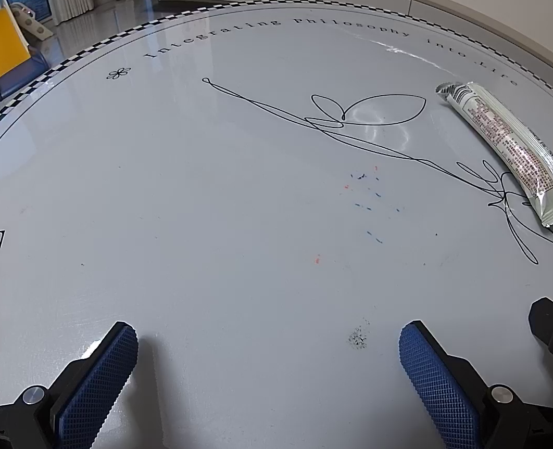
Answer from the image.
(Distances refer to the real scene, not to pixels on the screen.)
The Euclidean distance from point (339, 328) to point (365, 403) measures 0.029 meters.
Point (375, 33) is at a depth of 0.315 meters.
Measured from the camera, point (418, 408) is 0.090 meters away.
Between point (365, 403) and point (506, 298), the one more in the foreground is point (365, 403).
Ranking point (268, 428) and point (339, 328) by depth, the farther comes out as point (339, 328).
